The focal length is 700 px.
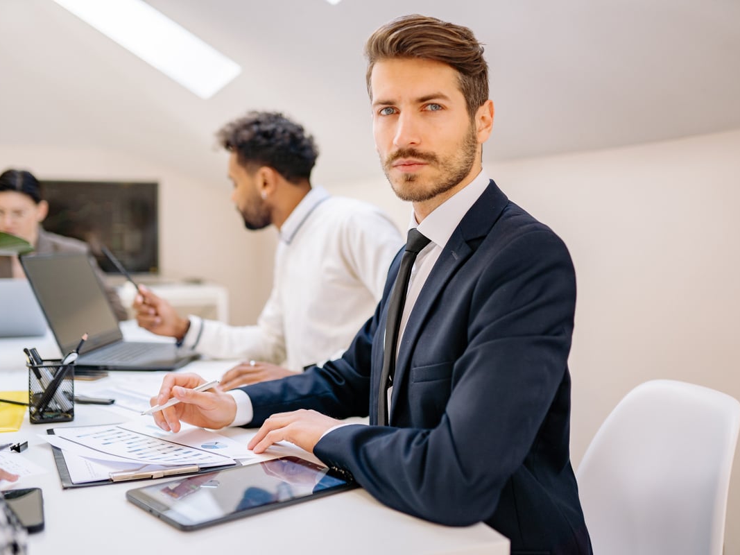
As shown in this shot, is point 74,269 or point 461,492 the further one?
point 74,269

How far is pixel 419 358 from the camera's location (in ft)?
3.52

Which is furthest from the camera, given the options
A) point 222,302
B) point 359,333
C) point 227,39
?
point 222,302

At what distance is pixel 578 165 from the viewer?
2.22 m

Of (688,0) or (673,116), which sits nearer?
(688,0)

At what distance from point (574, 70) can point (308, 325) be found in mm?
1078

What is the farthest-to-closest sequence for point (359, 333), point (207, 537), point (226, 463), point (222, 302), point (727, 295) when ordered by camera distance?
point (222, 302), point (727, 295), point (359, 333), point (226, 463), point (207, 537)

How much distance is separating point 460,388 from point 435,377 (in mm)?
126

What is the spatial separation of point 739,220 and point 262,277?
415 cm

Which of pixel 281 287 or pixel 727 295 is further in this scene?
pixel 281 287

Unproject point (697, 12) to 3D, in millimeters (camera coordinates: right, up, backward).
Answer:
(701, 568, -1496)

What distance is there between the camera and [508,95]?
2.15 m

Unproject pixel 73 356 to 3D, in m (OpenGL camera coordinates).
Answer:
(-0.58, -0.15, -1.37)

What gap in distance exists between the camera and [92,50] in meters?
3.87

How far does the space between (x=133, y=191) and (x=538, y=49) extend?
12.3ft

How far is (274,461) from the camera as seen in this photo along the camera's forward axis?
1066mm

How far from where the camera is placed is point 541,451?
105 cm

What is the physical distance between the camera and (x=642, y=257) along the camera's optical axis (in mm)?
1979

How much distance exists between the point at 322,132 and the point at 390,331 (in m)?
2.37

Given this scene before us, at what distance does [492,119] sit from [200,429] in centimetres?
76

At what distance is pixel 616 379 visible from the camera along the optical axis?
2085 mm

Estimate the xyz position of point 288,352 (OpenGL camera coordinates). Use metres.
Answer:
(-0.27, -0.25, -2.33)

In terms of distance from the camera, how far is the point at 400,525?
853 millimetres
